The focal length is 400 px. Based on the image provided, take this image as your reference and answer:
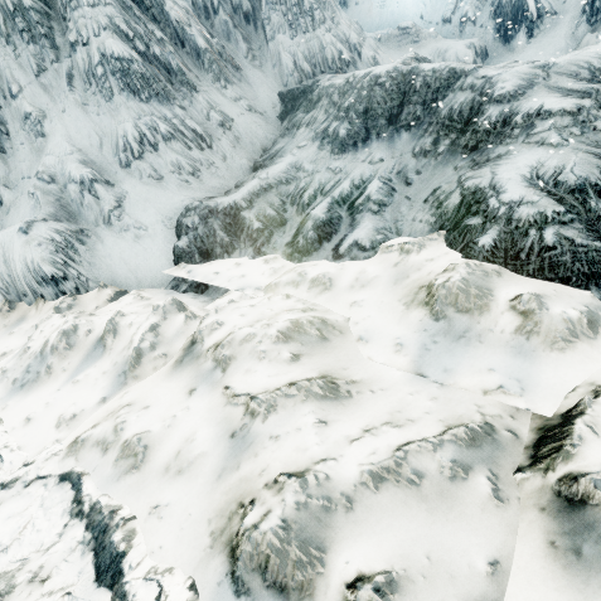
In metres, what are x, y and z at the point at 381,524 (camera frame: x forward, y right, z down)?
(4.45, 0.91, 2.51)

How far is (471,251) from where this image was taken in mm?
7847

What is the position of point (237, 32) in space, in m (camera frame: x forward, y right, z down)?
(18.39, -2.76, -12.06)

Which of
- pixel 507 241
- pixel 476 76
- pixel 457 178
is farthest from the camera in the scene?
pixel 476 76

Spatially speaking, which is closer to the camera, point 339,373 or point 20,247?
point 339,373

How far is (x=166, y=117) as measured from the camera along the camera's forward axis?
15.3 m

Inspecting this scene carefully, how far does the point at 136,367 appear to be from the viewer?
8909 millimetres

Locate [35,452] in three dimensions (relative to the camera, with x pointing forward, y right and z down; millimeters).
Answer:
(7779, -4773, 2771)

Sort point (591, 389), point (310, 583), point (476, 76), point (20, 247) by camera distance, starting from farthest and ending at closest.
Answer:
point (20, 247), point (476, 76), point (591, 389), point (310, 583)

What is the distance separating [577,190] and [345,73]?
13.8 metres

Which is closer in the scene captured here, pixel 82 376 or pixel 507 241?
pixel 507 241

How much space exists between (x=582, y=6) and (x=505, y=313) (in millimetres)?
17698

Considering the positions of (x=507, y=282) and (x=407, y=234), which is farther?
(x=407, y=234)

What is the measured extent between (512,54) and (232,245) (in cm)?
1650

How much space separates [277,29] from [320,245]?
42.4 feet

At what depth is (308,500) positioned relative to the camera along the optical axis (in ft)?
15.3

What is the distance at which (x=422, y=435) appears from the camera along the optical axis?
17.1 feet

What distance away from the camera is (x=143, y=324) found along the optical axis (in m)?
9.87

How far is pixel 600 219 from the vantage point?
7.02 metres

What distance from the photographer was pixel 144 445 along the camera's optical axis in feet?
22.1

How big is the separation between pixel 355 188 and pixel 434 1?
18.5 meters

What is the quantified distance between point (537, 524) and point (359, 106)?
39.9 ft

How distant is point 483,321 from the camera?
6734 millimetres
